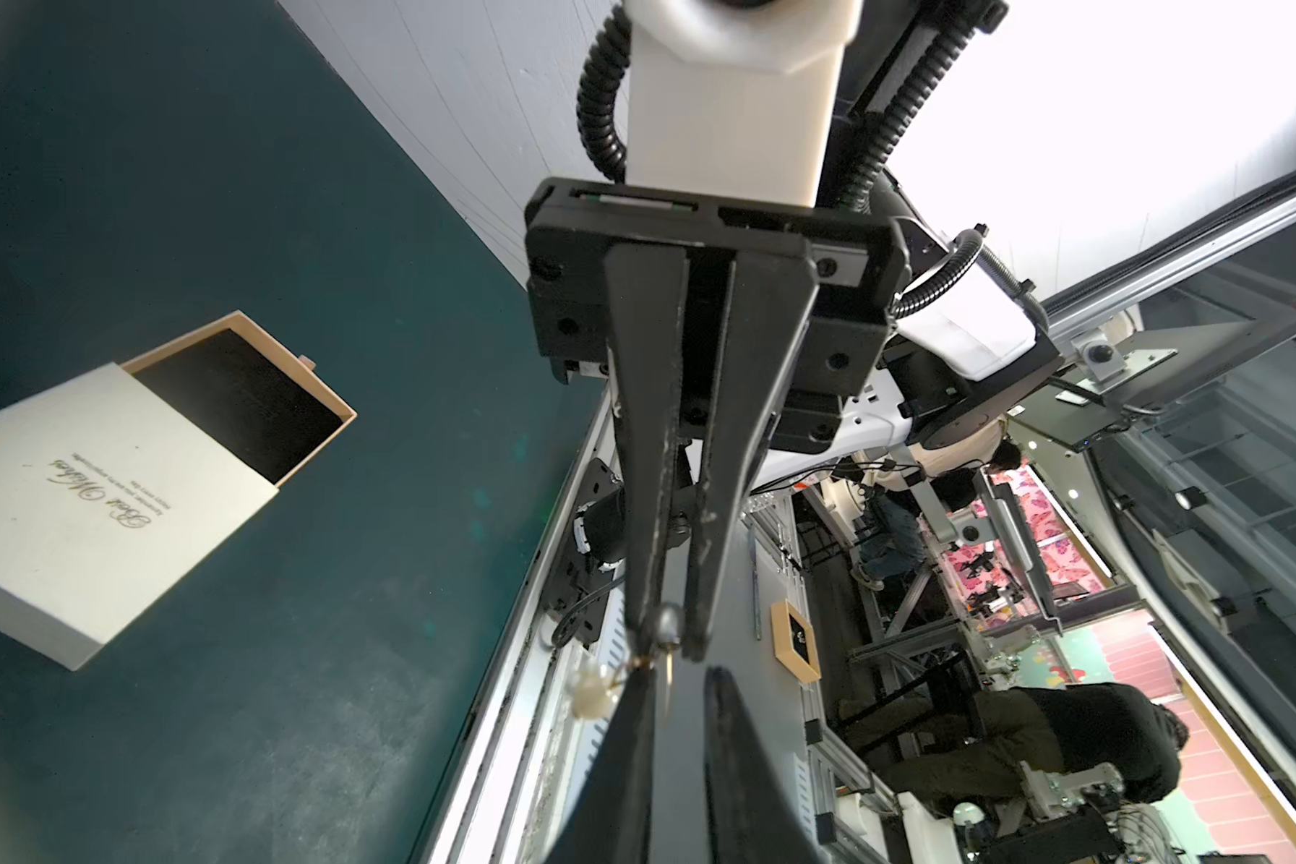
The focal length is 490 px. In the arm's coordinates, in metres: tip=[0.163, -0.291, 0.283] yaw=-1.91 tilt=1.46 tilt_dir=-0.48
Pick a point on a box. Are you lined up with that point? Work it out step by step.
Box: pixel (143, 456)
Spot straight below the gripper: below the image
Offset right in the image ≈ -0.117 m
Offset up in the image ≈ 0.126 m
Image right, in the arm's axes = (cos(yaw), sin(yaw)) = (cos(-1.91), sin(-1.91)) = (-0.333, -0.943)
Image up, in the arm's axes = (-sin(yaw), cos(yaw)) = (0.943, -0.333)
Move = offset right × image right + offset up × image up = -0.117 × (-0.333, -0.943) + 0.126 × (0.943, -0.333) = (0.158, 0.068) m
New position = tip + move = (0.163, -0.291) + (0.158, 0.068) = (0.321, -0.223) m
Distance to move = √(0.158² + 0.068²) = 0.172 m
Lined up (within 0.02 m)? 0.172 ≥ 0.02, so no
